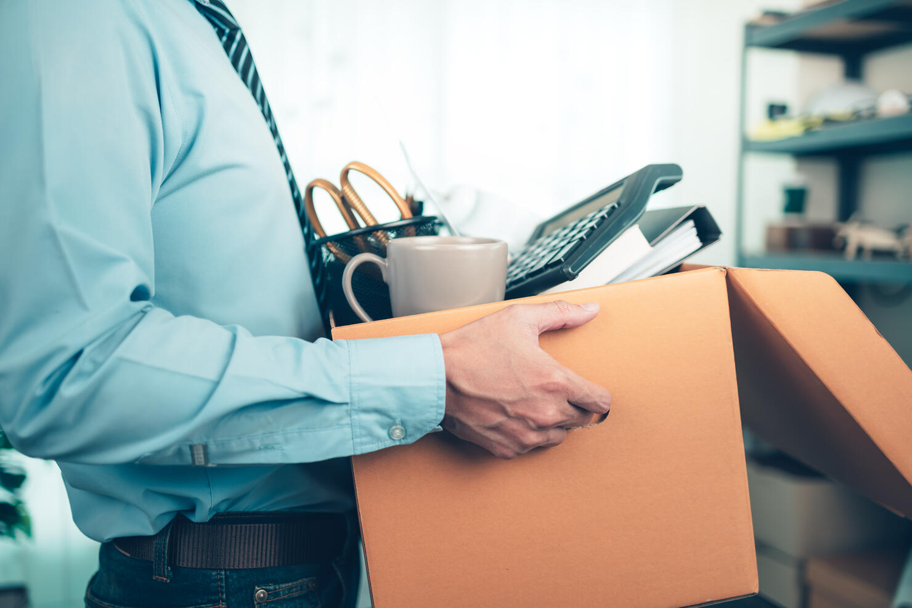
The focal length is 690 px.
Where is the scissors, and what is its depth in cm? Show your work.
Pixel: (352, 205)
Endpoints: (305, 208), (408, 203)
Size in the image = √((408 − 305)² + (208 − 203)²) = 103 px
Physical size ≈ 8.7 cm
Depth = focal length × physical size / size in the image = 690 × 8.7 / 103 = 58.3 cm
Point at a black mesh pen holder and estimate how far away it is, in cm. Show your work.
Pixel: (366, 271)
Endpoints: (330, 309), (419, 215)
Size in the image = √((419 − 330)² + (309 − 215)²) = 129 px
Physical size ≈ 9.9 cm
Depth = focal length × physical size / size in the image = 690 × 9.9 / 129 = 53.0 cm
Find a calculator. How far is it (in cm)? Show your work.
Pixel: (585, 231)
Endpoints: (506, 291), (676, 165)
Size in the image = √((676 − 506)² + (291 − 165)²) = 212 px
Physical size ≈ 15.3 cm
Depth = focal length × physical size / size in the image = 690 × 15.3 / 212 = 49.8 cm
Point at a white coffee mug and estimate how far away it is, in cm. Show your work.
Pixel: (435, 273)
Endpoints: (342, 283), (506, 265)
Size in the image = √((506 − 342)² + (283 − 265)²) = 165 px
Physical size ≈ 11.0 cm
Depth = focal length × physical size / size in the image = 690 × 11.0 / 165 = 46.0 cm
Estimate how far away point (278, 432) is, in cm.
42.0
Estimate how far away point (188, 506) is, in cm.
50.4
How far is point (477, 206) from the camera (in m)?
0.683
